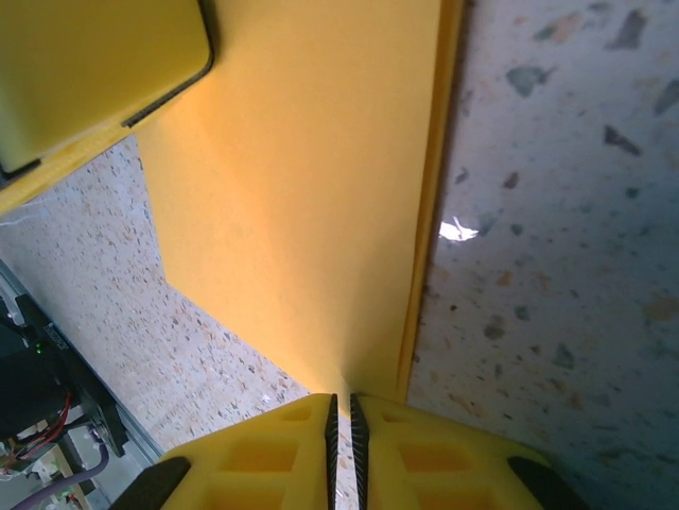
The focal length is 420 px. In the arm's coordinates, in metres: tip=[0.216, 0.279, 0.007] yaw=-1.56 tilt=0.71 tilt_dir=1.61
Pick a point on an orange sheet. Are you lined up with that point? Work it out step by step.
Orange sheet: pixel (291, 169)
Spot straight below the gripper: (352, 408)
Gap right in the picture ≈ -0.013 m
Gap up in the picture ≈ 0.052 m
Picture right, in the arm's axes = (cos(yaw), sin(yaw)) = (cos(-1.56), sin(-1.56)) = (0.011, -1.000)
Picture up, in the arm's axes = (-sin(yaw), cos(yaw)) = (1.000, 0.011)
Move = gap right · picture right + gap up · picture up = -0.013 · (0.011, -1.000) + 0.052 · (1.000, 0.011) = (0.052, 0.014) m
Goal = tip + move = (0.216, 0.279) + (0.052, 0.014) = (0.268, 0.293) m
Distance to move = √(0.052² + 0.014²) = 0.054 m
Lined up (within 0.02 m)? 0.054 ≥ 0.02, so no
